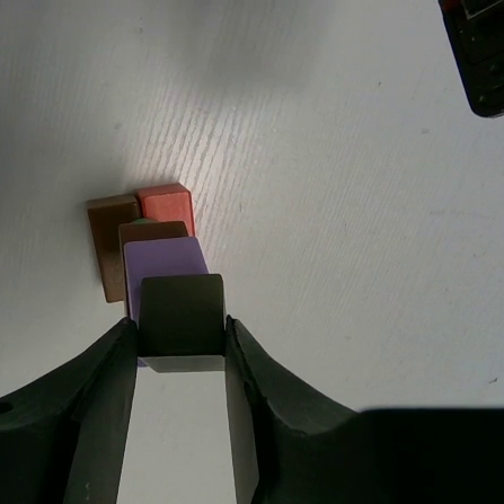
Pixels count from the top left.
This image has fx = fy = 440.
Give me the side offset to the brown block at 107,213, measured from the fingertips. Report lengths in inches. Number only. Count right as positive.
-1.9
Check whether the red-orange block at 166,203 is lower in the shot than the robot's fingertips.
No.
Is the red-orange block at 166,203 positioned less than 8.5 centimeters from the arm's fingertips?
No.
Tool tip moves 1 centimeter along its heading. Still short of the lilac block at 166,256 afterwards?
Yes.
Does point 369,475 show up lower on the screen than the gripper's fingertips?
Yes.
